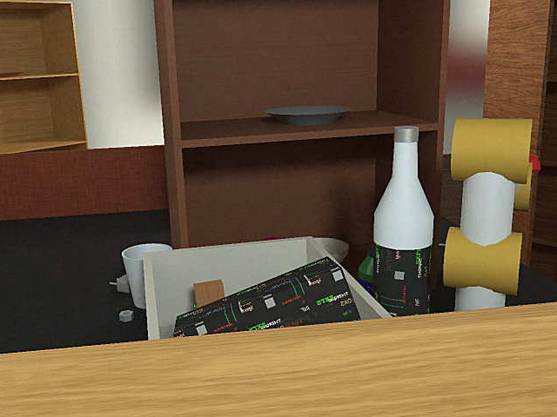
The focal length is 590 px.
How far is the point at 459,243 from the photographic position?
27.95 inches

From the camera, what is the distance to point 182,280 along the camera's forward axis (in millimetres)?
871

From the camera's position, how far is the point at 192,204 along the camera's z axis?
1.102m

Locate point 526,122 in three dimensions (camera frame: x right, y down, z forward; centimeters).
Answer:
(27.8, -9.6, 67.6)

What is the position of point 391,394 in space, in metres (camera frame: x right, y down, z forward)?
(0.079, 0.131, 0.415)

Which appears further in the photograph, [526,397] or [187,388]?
[526,397]

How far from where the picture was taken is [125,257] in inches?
36.54

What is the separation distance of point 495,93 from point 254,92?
145.7 cm

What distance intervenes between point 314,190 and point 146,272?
0.468 meters

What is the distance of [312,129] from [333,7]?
1.012 feet

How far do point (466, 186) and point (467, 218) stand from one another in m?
0.038

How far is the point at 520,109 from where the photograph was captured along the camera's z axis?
2.082 meters

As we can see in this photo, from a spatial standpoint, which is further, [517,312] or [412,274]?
[412,274]

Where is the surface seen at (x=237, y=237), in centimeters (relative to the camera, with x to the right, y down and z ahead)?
(-8.1, 5.7, 114.1)

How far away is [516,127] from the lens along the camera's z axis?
67.3cm

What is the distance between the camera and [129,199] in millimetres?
1537

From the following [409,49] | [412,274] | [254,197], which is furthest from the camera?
[254,197]

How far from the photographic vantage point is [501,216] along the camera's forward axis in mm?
694

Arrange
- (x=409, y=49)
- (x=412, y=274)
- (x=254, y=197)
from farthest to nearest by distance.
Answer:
1. (x=254, y=197)
2. (x=409, y=49)
3. (x=412, y=274)

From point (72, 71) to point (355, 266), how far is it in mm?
1531

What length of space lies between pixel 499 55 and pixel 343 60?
4.313 ft

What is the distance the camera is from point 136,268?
0.923 m
